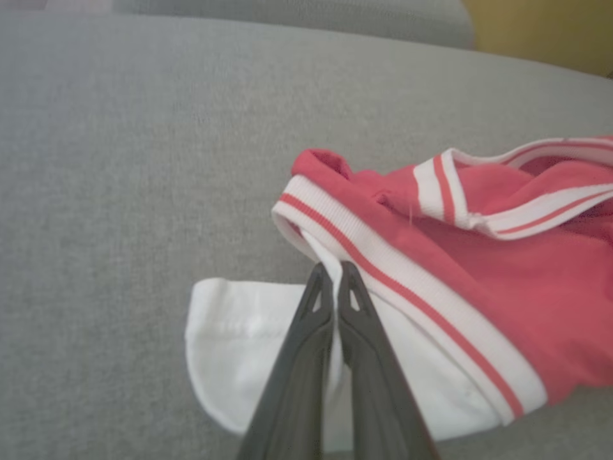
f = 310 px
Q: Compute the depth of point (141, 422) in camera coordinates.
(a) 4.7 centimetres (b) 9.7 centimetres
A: (b) 9.7 centimetres
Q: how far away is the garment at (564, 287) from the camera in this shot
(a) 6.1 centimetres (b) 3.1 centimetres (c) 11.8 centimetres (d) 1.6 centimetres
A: (c) 11.8 centimetres
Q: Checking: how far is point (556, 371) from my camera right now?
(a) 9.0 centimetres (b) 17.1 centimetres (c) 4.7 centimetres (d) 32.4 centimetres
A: (a) 9.0 centimetres
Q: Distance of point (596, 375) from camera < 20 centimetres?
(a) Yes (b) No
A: (a) Yes
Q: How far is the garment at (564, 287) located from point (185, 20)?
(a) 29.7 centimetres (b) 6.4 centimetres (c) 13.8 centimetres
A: (a) 29.7 centimetres
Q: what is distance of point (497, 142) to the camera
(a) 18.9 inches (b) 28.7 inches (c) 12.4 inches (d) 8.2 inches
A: (d) 8.2 inches
